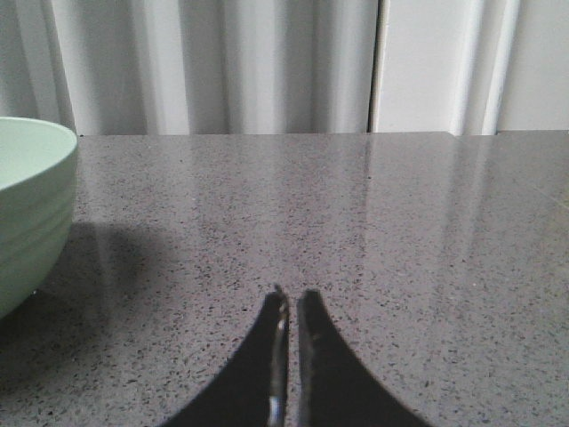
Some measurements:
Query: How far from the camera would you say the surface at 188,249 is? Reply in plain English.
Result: It's 13.0 in away.
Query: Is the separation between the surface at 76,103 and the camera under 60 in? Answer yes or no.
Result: Yes.
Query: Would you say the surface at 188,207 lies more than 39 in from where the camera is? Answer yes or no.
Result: No.
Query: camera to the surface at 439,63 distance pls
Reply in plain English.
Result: Its depth is about 24.0 in.
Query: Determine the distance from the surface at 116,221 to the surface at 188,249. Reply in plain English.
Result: I'd say 3.4 in.
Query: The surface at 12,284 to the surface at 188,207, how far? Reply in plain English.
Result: Around 7.8 in, point to point.
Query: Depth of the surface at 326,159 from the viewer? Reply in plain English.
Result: It's roughly 21.0 in from the lens.
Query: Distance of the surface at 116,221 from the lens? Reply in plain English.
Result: 14.7 in, roughly.
